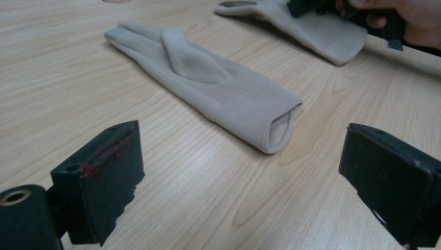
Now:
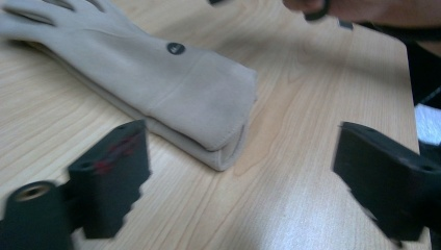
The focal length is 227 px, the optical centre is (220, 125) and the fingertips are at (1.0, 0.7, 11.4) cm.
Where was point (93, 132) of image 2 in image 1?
[160, 117]
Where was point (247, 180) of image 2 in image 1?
[290, 170]
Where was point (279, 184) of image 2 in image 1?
[321, 177]
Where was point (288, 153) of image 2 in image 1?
[331, 153]
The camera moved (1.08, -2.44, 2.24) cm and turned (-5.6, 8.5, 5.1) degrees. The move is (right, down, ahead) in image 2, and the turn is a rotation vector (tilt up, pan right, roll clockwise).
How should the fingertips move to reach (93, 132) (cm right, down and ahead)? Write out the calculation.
Match in image 1: (160, 117)
Lens distortion: small
Without the rotation = (160, 117) rotated by (5.6, -8.5, -5.1) degrees = (120, 101)
Disparity in y = 101 - 132 = -31 px
Pixels from centre = 101 - 125 = -24 px
Depth = (focal length · move down - pixels from centre · move ahead) / disparity = (227 · (-2.44) - (-24) · 2.24) / (-31) = (-553.88 - (-53.76)) / (-31) = -500.12 / (-31) = 16.1 cm
Right of the camera = (x - centre x) · depth / focal length = (93 - 220) · 16.1 / 227 = -9.0 cm
Down from the camera = (y - centre y) · depth / focal length = (132 - 125) · 16.1 / 227 = 0.5 cm
From the fingertips = (right, down, depth) - fingertips = (-9.0, 0.5, 16.1) - (1.0, 0.7, 11.4) = (-10.0, -0.2, 4.7) cm
Between the fingers? no
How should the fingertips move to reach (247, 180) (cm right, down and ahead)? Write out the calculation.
Match in image 1: (290, 170)
Lens distortion: small
Without the rotation = (290, 170) rotated by (5.6, -8.5, -5.1) degrees = (256, 142)
Disparity in y = 142 - 180 = -38 px
Pixels from centre = 142 - 125 = 17 px
Depth = (focal length · move down - pixels from centre · move ahead) / disparity = (227 · (-2.44) - 17 · 2.24) / (-38) = (-553.88 - 38.08) / (-38) = -591.96 / (-38) = 15.6 cm
Right of the camera = (x - centre x) · depth / focal length = (247 - 220) · 15.6 / 227 = 1.9 cm
Down from the camera = (y - centre y) · depth / focal length = (180 - 125) · 15.6 / 227 = 3.8 cm
From the fingertips = (right, down, depth) - fingertips = (1.9, 3.8, 15.6) - (1.0, 0.7, 11.4) = (0.9, 3.1, 4.2) cm
Between the fingers? no
